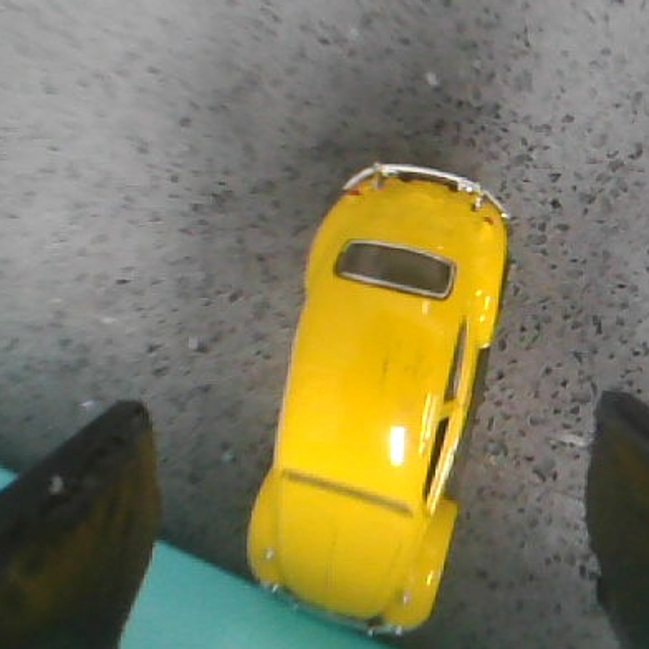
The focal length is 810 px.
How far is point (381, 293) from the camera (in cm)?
16.4
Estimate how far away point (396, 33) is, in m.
0.200
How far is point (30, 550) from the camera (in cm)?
7.6
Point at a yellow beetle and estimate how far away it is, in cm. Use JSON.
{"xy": [355, 510], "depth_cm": 16.9}
